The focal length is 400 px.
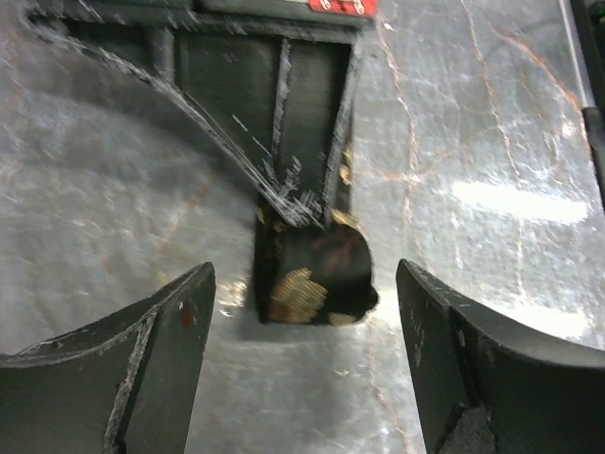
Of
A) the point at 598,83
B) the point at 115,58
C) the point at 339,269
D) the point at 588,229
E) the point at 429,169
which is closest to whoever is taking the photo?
the point at 115,58

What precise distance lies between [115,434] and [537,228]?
0.230 m

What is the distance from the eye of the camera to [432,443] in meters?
0.108

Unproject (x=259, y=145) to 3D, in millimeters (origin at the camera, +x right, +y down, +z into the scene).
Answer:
(-16, -30, 148)

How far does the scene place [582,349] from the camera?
0.073 metres

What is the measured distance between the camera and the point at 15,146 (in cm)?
16.1

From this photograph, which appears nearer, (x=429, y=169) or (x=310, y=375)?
(x=310, y=375)

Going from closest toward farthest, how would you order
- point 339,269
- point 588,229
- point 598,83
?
1. point 339,269
2. point 588,229
3. point 598,83

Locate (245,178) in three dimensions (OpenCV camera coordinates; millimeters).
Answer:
(-26, -22, 185)

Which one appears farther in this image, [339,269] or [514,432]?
[339,269]

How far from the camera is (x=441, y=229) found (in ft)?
0.680

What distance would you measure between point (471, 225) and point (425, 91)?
8.5 cm

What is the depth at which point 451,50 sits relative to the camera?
0.255 metres

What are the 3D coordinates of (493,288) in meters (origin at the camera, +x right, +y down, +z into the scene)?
(0.098, 0.032, 0.204)

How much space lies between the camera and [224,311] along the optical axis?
16.3 centimetres

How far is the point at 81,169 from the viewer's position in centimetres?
16.5

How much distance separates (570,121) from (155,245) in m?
0.276

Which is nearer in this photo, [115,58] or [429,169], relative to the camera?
[115,58]

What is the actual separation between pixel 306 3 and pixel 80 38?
0.224 ft

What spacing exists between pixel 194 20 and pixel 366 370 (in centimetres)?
14.6

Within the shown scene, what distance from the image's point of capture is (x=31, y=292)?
14.6cm

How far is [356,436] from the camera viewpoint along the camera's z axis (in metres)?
0.162

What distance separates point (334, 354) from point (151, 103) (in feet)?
0.455
